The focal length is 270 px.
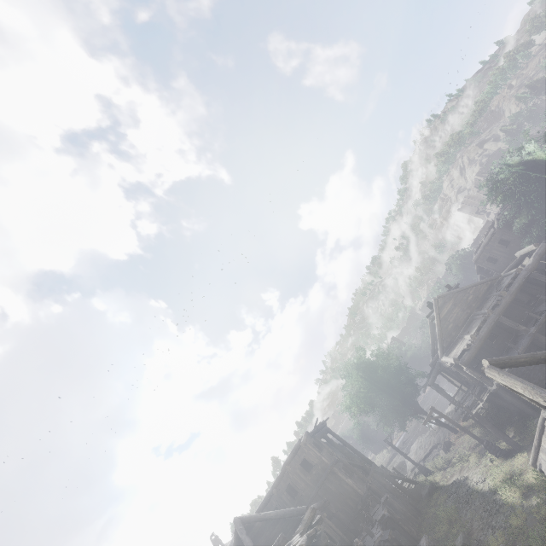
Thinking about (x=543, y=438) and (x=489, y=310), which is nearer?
(x=543, y=438)

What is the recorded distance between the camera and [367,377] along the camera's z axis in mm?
33312

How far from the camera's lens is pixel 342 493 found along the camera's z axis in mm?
20406

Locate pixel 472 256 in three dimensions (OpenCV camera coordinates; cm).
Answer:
(4916, -411, 6738)

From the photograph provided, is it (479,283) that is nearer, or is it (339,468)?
(339,468)

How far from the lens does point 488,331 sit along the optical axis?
20203mm

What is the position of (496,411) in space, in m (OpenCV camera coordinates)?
(19.57, 12.12, 23.86)

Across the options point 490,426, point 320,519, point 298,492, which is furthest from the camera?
point 298,492

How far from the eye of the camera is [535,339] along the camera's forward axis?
2025 cm

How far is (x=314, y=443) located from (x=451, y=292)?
17.9m

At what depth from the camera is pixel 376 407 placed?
101 ft

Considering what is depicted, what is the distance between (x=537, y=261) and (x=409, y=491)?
22.0 meters

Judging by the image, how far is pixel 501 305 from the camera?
67.3 feet

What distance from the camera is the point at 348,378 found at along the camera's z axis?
109 feet

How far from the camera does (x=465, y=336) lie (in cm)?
2145

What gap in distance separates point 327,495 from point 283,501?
12.1ft

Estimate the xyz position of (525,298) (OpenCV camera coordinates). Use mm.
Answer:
(22889, 2277, 24703)

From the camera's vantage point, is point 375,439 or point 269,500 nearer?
point 269,500

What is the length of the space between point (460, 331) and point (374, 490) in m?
14.6

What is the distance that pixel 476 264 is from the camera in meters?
31.7

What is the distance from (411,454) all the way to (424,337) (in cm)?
3498

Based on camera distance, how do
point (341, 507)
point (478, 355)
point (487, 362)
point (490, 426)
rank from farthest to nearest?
point (478, 355) > point (341, 507) > point (490, 426) > point (487, 362)

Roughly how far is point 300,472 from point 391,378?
1487 cm
